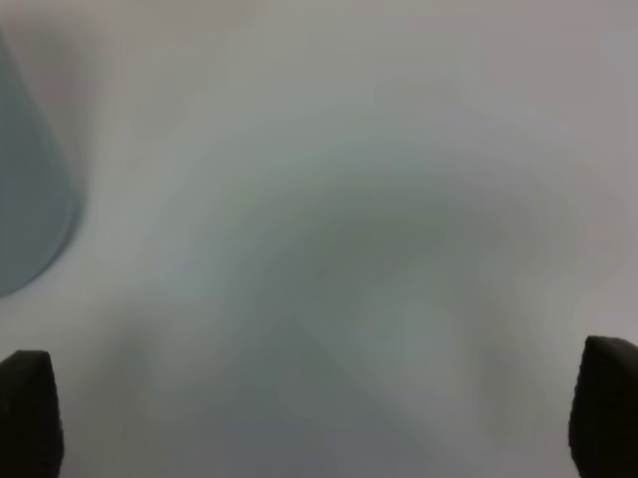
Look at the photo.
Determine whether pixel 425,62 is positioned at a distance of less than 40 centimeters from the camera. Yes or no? yes
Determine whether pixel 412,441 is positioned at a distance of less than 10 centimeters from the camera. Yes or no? no
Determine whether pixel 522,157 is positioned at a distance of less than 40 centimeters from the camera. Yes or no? yes
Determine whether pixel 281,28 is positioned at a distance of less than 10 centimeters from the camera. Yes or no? no
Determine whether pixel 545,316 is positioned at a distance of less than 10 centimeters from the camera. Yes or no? no
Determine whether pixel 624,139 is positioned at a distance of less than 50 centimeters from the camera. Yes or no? yes
